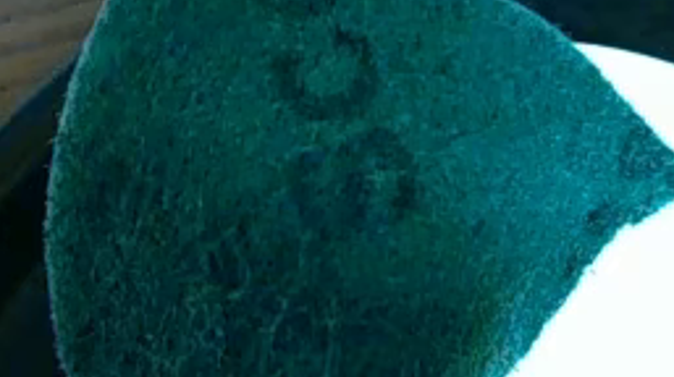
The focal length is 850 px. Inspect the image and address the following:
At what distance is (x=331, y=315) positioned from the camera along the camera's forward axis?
0.261 feet

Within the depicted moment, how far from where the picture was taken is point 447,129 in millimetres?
85

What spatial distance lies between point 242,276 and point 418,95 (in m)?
0.03

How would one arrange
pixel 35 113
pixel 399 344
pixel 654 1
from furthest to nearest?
pixel 654 1, pixel 35 113, pixel 399 344

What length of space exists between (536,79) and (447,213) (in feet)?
0.06

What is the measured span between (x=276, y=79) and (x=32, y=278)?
0.09 m

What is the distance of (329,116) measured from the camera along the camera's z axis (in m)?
0.08

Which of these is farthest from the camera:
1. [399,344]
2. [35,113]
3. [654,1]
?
[654,1]

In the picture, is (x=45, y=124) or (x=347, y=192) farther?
(x=45, y=124)

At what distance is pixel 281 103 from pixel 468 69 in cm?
1.9

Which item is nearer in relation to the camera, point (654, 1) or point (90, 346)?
point (90, 346)

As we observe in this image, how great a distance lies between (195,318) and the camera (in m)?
0.08

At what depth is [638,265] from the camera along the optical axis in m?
0.18

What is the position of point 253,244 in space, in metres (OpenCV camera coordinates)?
(-0.008, 0.005, 0.081)

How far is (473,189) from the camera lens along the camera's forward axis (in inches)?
3.29

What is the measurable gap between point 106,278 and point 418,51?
0.126 feet

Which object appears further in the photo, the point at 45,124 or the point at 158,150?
the point at 45,124

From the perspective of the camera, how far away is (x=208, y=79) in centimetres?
8.6

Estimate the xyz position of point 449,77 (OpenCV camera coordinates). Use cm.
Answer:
(1.1, -1.1, 8.7)

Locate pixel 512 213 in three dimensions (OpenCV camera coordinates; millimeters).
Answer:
(17, 3, 83)

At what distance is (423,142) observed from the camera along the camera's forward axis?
0.277 ft

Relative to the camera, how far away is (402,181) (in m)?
0.08

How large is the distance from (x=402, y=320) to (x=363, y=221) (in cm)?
1.0
